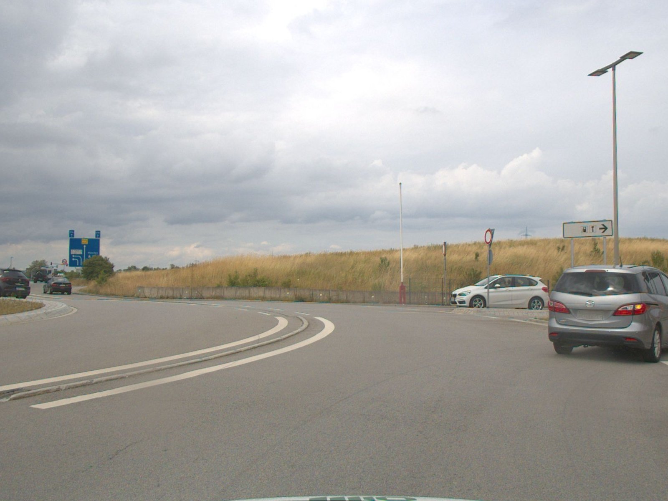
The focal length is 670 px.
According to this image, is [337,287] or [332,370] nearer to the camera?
[332,370]

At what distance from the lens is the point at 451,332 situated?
17115mm

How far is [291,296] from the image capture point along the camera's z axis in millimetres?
39701

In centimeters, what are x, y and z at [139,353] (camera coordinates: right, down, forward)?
(-334, 169, 1155)

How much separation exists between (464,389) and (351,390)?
4.70 ft

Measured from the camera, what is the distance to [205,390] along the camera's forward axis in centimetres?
829

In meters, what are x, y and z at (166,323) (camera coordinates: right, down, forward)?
(-4.51, 1.87, 18.13)

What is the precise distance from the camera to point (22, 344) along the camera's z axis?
1271 centimetres

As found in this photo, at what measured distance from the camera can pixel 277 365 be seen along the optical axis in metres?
10.5

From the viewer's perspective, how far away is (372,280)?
143 ft

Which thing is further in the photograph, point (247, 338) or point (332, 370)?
point (247, 338)

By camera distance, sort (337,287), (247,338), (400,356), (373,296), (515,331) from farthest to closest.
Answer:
(337,287) → (373,296) → (515,331) → (247,338) → (400,356)

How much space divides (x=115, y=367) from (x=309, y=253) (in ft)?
163

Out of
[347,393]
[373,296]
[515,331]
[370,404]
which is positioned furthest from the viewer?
[373,296]

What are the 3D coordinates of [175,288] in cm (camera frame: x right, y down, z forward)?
(-1115, 257, 4746)

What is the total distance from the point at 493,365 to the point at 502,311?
1625 centimetres

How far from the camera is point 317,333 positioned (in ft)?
52.0

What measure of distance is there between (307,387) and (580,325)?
507cm

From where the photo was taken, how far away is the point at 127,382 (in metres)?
8.75

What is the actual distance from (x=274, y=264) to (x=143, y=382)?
4094 cm

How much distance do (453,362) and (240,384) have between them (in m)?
4.08

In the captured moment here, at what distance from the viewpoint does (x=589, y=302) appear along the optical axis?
36.9 ft

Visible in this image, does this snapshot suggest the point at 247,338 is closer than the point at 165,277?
Yes
